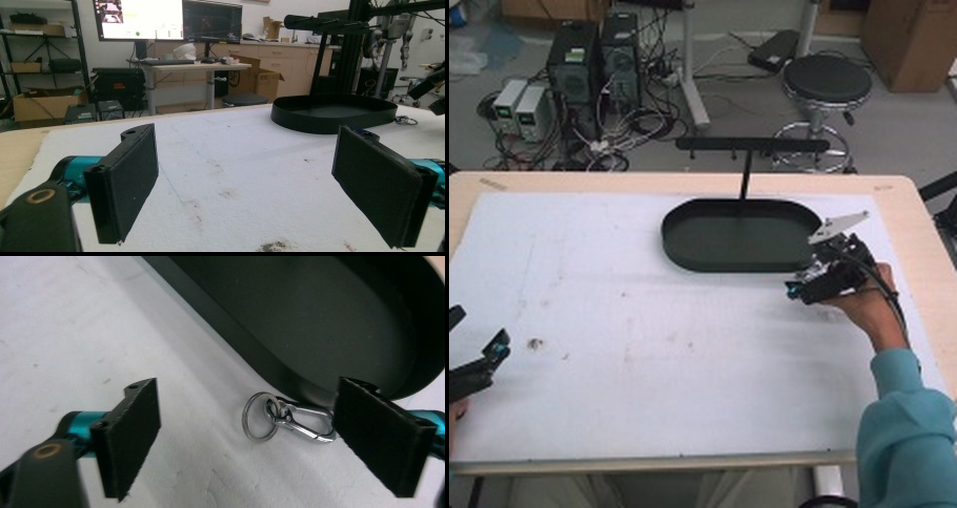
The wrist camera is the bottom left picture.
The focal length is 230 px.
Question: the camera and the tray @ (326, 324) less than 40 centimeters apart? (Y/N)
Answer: Y

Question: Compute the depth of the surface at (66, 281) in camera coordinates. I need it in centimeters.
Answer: It's 16.2 centimeters away.

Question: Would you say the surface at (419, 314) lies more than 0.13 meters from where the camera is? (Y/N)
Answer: Y

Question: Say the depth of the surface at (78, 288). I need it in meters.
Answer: Estimated at 0.161 meters.

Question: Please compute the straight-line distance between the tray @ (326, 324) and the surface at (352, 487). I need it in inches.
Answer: 4.5 inches or so.

